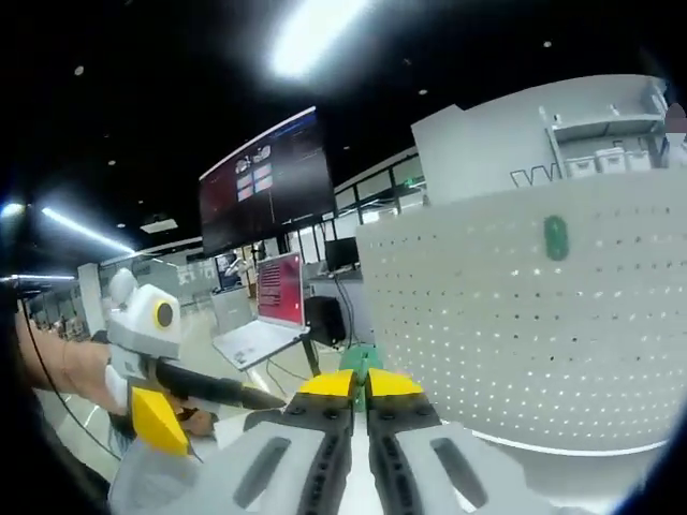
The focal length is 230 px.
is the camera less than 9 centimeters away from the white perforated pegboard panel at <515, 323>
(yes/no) no
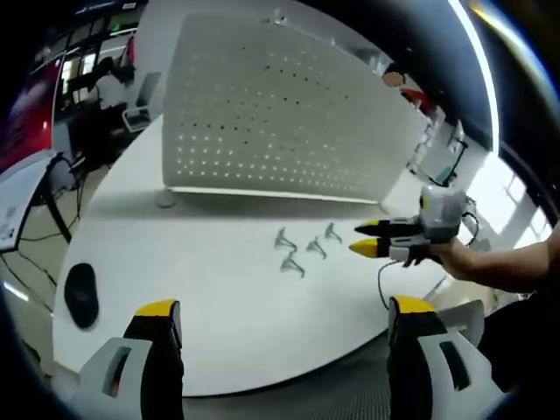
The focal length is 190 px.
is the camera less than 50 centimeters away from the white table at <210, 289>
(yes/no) yes
